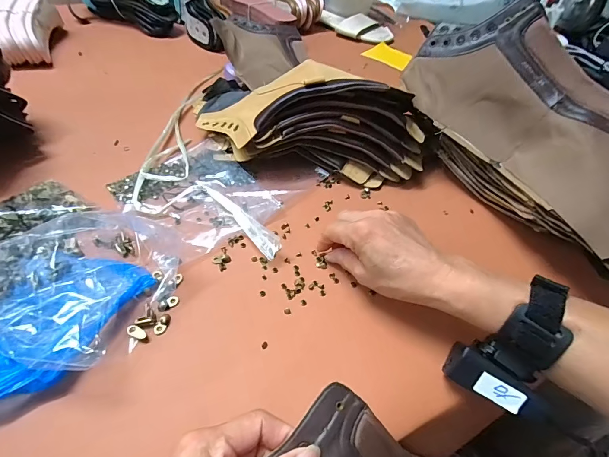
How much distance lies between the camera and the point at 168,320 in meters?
0.30

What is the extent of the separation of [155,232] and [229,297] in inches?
4.32

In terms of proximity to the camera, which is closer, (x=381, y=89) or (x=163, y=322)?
(x=163, y=322)

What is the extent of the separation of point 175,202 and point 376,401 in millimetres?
288

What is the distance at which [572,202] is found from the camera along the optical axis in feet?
1.08

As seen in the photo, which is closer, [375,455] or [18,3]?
[375,455]

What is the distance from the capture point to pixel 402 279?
27.8 cm

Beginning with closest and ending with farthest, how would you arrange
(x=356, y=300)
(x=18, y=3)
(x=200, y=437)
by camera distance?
(x=200, y=437)
(x=356, y=300)
(x=18, y=3)

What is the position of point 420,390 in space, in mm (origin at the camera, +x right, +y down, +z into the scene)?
(96, 133, 284)

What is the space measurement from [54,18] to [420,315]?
769 mm

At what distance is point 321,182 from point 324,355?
0.722 ft

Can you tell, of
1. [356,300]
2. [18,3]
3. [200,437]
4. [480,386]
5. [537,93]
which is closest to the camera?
[200,437]

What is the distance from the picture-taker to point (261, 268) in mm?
344

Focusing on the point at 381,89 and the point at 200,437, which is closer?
the point at 200,437

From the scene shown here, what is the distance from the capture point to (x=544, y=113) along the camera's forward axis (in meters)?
0.37

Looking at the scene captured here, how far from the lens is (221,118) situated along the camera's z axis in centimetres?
45.4

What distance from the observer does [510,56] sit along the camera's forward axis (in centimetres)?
37.5

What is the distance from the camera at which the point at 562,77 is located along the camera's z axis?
365 mm

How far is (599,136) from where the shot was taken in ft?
1.10

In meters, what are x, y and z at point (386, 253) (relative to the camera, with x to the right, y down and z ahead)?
(0.067, 0.021, 0.281)

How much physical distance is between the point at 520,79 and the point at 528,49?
30 mm

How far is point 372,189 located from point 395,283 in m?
0.19

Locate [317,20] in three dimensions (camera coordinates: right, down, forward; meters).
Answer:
(0.029, -0.451, 0.747)
